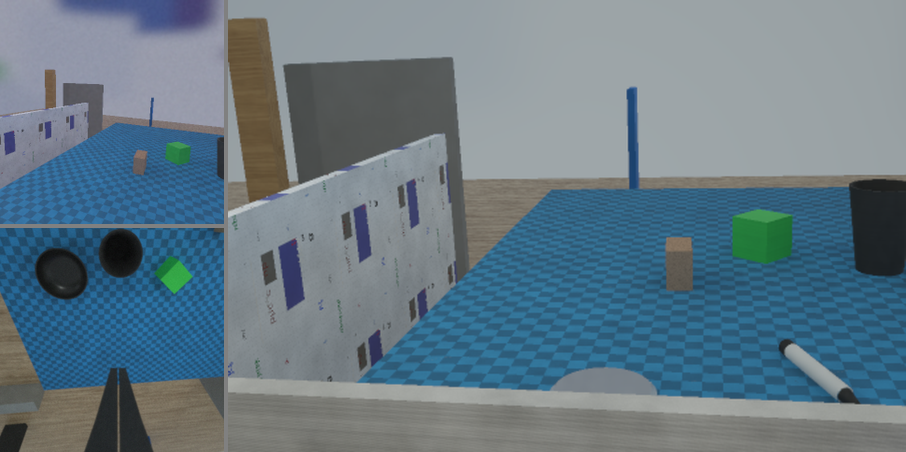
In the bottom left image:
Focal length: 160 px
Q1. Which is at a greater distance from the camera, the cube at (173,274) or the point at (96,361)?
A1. the point at (96,361)

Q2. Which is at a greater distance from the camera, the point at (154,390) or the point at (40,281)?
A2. the point at (154,390)

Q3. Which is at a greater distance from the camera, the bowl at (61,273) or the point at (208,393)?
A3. the point at (208,393)

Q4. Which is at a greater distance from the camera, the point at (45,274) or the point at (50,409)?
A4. the point at (50,409)

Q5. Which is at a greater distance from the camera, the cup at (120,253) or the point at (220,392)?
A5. the point at (220,392)

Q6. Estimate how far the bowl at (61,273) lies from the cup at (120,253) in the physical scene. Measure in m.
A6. ~0.156 metres

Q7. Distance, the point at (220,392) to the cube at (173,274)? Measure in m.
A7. ~1.793 metres

